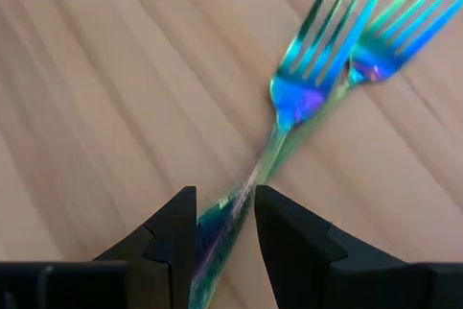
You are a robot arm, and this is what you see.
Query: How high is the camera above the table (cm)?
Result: About 13.0cm
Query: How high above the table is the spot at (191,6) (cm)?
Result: About 0.0cm
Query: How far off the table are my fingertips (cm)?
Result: About 1.9cm
